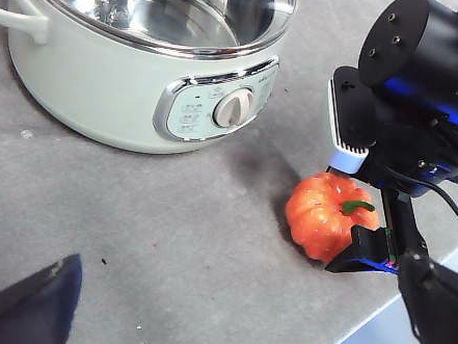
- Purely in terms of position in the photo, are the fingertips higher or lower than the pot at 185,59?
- lower
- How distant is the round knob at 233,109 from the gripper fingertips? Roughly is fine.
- ~27 centimetres
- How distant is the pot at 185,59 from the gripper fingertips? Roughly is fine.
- ~24 centimetres
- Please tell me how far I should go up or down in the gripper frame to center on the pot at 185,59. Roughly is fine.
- up: 3 centimetres
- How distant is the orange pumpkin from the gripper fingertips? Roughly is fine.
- ~29 centimetres
